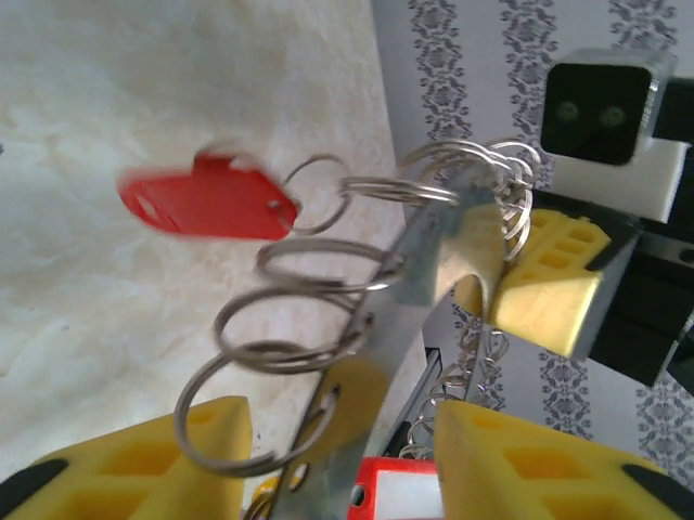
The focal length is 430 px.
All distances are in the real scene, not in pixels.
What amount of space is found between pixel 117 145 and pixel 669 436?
0.843 metres

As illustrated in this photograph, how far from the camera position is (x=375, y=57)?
0.623 metres

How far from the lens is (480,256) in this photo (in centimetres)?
12.9

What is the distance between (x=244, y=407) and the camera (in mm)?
85

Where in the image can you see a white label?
[401, 493]

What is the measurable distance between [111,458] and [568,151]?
207 mm

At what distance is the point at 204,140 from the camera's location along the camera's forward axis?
11.75 inches

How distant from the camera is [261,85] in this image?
1.197ft

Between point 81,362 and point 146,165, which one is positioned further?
point 146,165

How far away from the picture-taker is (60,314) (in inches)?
7.98

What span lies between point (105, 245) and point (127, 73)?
0.104 m

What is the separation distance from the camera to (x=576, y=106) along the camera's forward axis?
0.182 meters

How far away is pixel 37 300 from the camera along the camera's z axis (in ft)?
0.638

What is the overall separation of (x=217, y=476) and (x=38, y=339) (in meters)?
0.174

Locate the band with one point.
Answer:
(434, 249)

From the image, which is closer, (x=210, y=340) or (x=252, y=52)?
(x=210, y=340)

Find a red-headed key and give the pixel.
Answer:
[211,206]

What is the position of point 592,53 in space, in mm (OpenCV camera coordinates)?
(108, -90, 180)

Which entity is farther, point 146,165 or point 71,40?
point 146,165

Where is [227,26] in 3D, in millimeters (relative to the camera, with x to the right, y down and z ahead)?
(-88, -186, 331)
